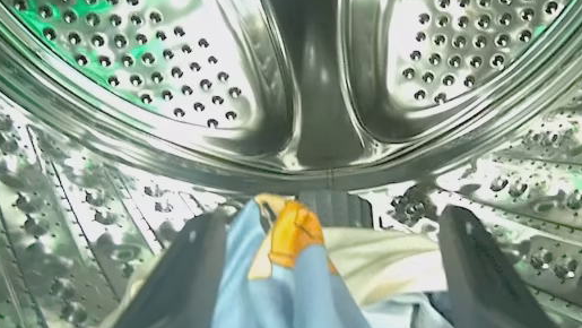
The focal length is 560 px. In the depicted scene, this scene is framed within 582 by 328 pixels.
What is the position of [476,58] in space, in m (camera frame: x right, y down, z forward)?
(0.139, -0.079, 0.395)

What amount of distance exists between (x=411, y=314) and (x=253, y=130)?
0.256 meters

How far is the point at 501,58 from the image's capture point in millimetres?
391

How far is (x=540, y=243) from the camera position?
1.056 feet

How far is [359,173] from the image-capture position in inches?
17.16

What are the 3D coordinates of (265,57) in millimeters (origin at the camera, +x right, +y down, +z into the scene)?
(-19, -79, 404)

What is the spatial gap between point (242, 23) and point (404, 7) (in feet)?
0.380

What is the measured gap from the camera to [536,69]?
383 mm

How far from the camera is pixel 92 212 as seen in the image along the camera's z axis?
379 millimetres

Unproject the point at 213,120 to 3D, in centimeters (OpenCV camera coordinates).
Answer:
(-6.2, -3.5, 44.5)

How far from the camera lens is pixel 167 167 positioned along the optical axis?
1.453 feet

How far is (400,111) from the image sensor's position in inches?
16.30

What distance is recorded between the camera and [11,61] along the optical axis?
402mm

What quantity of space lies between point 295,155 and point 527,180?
178mm

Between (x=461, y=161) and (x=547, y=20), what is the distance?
0.120 metres

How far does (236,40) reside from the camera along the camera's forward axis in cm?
40.1
